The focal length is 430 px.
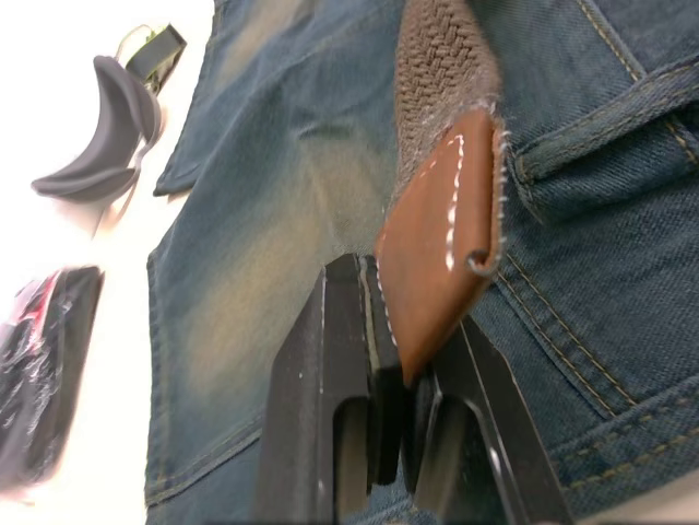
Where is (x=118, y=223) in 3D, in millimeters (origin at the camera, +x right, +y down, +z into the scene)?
(-267, -43, 498)

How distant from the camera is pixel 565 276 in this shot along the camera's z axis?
12.6 cm

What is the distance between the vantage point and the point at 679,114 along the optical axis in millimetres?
109

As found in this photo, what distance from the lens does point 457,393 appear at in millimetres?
57

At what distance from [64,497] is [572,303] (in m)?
0.38

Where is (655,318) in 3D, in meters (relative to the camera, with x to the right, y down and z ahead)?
(0.079, 0.015, 0.108)

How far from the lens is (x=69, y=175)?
467 mm

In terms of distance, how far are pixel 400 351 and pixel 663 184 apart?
96 mm

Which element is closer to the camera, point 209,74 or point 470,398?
point 470,398

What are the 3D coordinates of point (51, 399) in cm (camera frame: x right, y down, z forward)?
(-24.1, 11.3, 34.6)

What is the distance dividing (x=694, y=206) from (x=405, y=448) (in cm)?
10.0

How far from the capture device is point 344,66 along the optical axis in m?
0.25

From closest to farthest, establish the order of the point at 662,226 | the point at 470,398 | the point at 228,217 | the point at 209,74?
the point at 470,398 < the point at 662,226 < the point at 228,217 < the point at 209,74

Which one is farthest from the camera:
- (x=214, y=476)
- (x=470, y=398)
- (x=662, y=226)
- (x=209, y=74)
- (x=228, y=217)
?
(x=209, y=74)

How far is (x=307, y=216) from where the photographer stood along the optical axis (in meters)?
0.24

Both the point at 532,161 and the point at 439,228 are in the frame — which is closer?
the point at 439,228

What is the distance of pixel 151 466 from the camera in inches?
10.00

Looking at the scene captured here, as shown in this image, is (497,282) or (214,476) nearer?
(497,282)

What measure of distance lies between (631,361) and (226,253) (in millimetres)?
237

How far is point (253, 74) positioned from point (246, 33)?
0.11m

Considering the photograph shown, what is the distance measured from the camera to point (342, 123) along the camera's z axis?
0.24 meters

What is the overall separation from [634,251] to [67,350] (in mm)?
417

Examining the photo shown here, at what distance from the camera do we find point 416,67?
0.386ft
